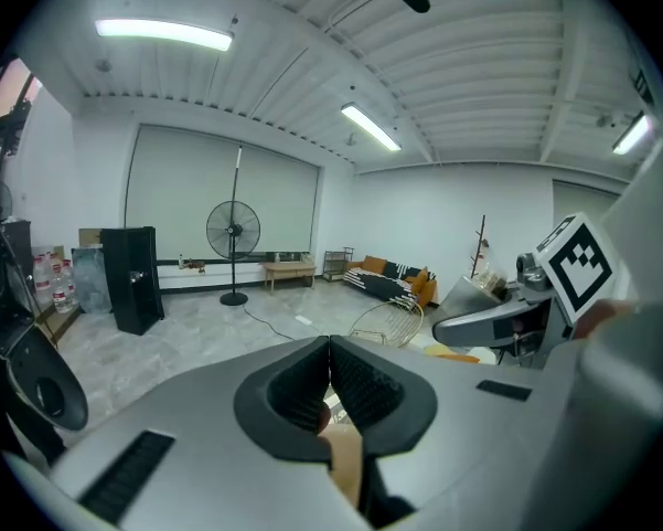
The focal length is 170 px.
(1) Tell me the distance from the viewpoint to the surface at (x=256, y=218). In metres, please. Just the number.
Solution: 2.113
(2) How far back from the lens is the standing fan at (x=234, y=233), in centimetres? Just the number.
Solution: 201.9
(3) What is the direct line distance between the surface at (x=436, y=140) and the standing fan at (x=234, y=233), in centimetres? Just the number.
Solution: 349.2
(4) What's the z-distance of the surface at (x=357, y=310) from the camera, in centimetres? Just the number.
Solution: 255.0
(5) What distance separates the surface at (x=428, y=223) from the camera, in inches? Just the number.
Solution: 113.1
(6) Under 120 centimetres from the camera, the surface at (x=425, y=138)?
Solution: no
